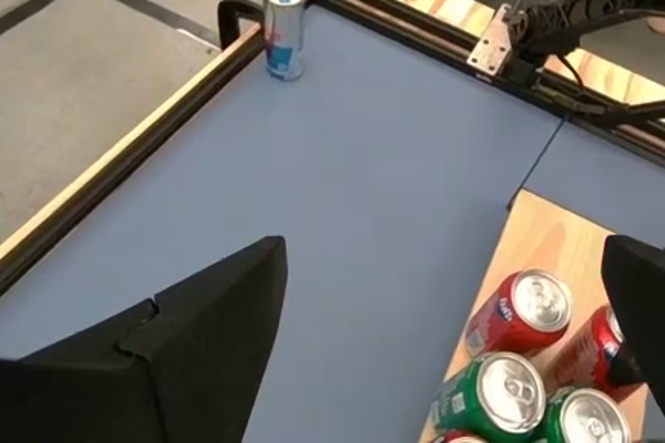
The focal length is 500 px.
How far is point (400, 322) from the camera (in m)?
0.551
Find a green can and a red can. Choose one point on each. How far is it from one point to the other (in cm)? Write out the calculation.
Green can: at (489, 403), depth ≈ 35.2 cm
Red can: at (520, 322), depth ≈ 39.8 cm
Gap in the image plane ≈ 5.5 cm
Depth gap = 39.8 - 35.2 = 4.6 cm
Total distance = √(gap in the image plane² + depth gap²) = √(5.5² + 4.6²) = 7.2 cm
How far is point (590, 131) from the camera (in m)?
0.777
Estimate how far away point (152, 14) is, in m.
1.991
